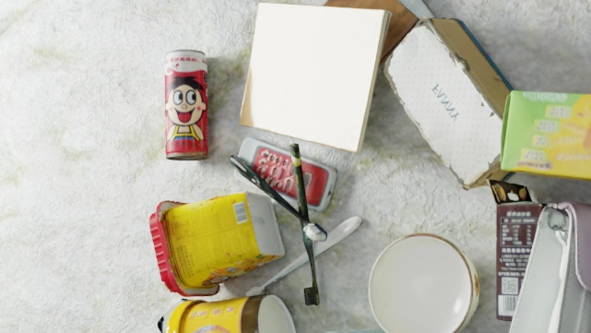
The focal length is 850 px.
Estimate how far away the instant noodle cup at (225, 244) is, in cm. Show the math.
Opposite edges: (152, 242), (283, 242)
Real size ≈ 15.3 cm
Size in the image = 283 - 152 = 131 px
Distance from the camera = focal length × real size / size in the image = 850 × 15.3 / 131 = 99.3 cm
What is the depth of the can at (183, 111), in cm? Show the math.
Opposite edges: (186, 50), (185, 159)
Real size ≈ 13.6 cm
Size in the image = √((186 - 185)² + (159 - 50)²) = 109 px
Distance from the camera = focal length × real size / size in the image = 850 × 13.6 / 109 = 106.1 cm
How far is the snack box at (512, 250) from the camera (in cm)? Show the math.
Opposite edges: (503, 180), (511, 319)
Real size ≈ 12.9 cm
Size in the image = √((511 - 503)² + (319 - 180)²) = 139 px
Distance from the camera = focal length × real size / size in the image = 850 × 12.9 / 139 = 78.9 cm
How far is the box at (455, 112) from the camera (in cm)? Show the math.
Opposite edges: (406, 34), (507, 173)
Real size ≈ 17.1 cm
Size in the image = √((507 - 406)² + (173 - 34)²) = 172 px
Distance from the camera = focal length × real size / size in the image = 850 × 17.1 / 172 = 84.5 cm
